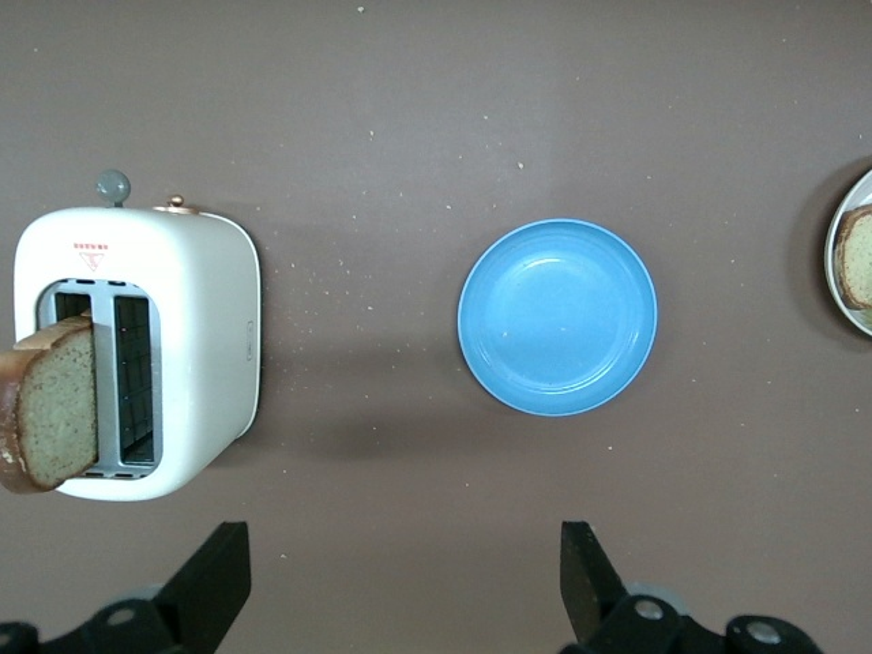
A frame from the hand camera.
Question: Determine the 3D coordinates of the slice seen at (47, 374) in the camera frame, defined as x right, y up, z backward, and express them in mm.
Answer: (-254, -26, -337)

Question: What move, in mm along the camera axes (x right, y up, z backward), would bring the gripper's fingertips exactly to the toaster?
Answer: (-185, 101, -209)

